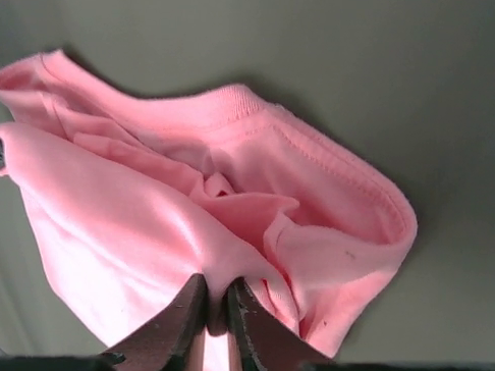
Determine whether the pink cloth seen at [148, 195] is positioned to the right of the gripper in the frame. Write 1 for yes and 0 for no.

0

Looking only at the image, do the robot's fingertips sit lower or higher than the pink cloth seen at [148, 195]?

In the image, the robot's fingertips appear lower than the pink cloth seen at [148, 195].

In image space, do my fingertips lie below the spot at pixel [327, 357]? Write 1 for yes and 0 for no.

0.

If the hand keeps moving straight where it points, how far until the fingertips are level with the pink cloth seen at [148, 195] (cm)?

About 3 cm along the axis.

